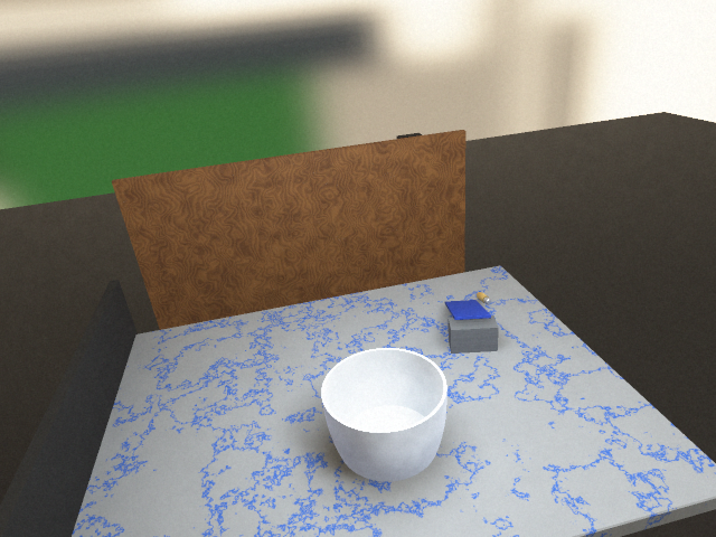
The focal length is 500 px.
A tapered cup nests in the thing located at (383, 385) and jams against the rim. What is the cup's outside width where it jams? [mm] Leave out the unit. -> 192
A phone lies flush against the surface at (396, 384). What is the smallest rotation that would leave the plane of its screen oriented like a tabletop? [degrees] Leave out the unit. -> 81
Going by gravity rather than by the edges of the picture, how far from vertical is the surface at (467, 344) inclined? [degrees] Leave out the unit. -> 0
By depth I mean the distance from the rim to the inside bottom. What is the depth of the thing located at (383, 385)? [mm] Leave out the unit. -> 117
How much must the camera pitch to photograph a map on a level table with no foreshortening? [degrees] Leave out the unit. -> 63
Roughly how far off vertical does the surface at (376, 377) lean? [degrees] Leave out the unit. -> 6
